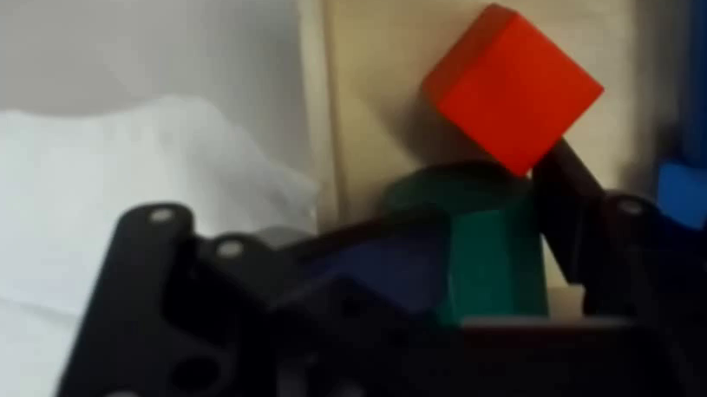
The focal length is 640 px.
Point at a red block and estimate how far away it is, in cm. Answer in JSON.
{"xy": [513, 91], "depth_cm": 15.3}
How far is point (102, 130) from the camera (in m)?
0.189
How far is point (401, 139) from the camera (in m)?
0.187
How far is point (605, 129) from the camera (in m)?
0.191
